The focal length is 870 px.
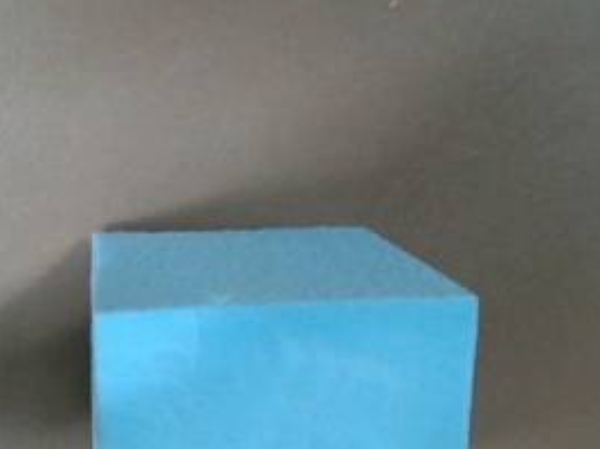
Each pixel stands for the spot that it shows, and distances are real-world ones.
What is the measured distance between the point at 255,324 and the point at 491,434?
0.310 feet

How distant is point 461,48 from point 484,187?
0.100ft

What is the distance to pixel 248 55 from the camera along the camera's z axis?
18.0cm

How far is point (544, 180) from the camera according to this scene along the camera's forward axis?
0.645ft

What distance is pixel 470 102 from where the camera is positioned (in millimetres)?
190

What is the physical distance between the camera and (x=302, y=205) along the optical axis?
0.19 meters

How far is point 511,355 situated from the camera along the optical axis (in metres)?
0.20

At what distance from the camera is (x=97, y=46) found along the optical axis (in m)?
0.17

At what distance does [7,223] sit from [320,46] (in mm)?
75

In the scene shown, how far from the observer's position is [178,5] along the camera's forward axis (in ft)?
0.57

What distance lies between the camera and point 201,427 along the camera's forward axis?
13.6cm

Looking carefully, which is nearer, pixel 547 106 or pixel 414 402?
pixel 414 402

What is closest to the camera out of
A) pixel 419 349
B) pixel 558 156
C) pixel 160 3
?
pixel 419 349

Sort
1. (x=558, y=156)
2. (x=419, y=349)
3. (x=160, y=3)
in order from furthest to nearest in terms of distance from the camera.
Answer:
1. (x=558, y=156)
2. (x=160, y=3)
3. (x=419, y=349)

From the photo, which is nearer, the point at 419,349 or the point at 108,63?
the point at 419,349

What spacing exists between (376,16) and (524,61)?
0.03 meters

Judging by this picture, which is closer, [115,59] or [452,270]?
[115,59]

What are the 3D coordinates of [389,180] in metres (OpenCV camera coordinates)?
(0.019, -0.010, 0.190)

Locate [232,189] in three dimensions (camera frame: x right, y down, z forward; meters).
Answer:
(-0.015, -0.007, 0.185)

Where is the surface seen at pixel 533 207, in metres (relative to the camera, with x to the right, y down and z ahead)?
(0.051, -0.004, 0.197)

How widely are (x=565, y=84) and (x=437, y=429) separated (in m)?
0.09

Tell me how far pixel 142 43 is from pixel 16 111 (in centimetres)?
2.9

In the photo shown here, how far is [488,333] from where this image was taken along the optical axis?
0.20 m
